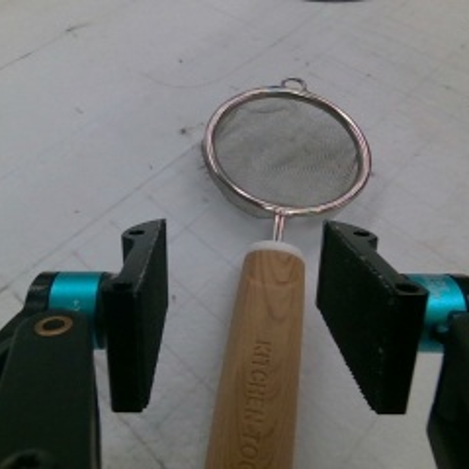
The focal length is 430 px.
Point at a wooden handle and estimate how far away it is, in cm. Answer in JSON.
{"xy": [253, 421], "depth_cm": 11.8}
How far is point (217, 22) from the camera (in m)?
0.262
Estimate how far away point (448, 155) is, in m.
0.194
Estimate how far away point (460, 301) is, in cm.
7.6
